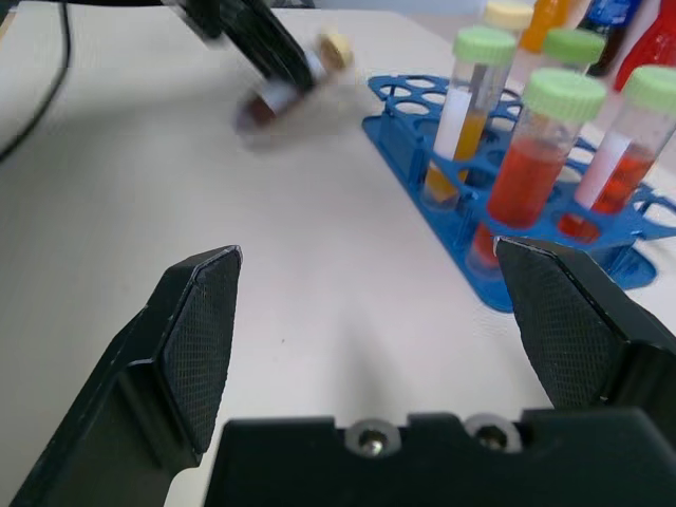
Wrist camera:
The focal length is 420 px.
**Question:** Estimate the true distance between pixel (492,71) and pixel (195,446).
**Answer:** 23.8 cm.

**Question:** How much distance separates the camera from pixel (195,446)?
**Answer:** 7.1 cm.

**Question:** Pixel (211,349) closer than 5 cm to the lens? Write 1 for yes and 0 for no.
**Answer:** 0

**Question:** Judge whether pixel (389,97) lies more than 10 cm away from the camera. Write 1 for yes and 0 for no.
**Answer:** 1

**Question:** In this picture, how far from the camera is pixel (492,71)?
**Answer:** 23.1 cm.

